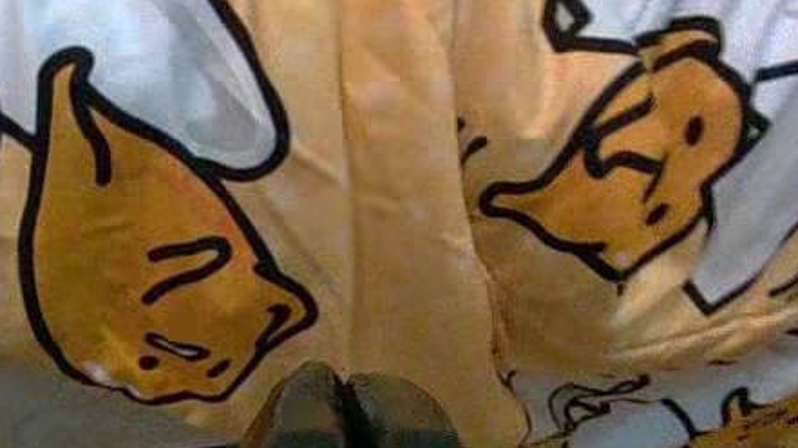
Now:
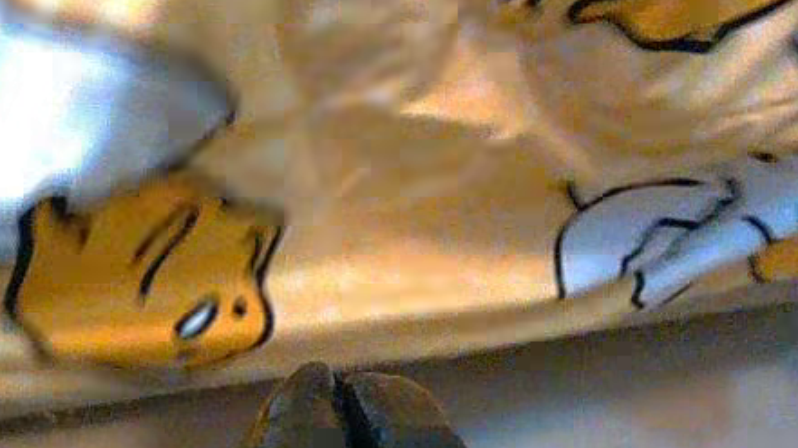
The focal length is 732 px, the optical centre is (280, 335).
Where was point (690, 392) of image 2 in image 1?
out of view
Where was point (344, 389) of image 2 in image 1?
on the gripper
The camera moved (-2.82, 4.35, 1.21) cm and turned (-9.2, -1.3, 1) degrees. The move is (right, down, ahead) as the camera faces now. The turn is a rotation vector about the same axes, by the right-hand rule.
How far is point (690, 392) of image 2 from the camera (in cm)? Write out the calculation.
Match in image 1: out of view, so can't triangulate
Depth ≈ 79.4 cm
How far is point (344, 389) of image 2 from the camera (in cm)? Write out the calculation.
Match in image 1: it moves with the camera, so can't triangulate
Depth ≈ 9.3 cm
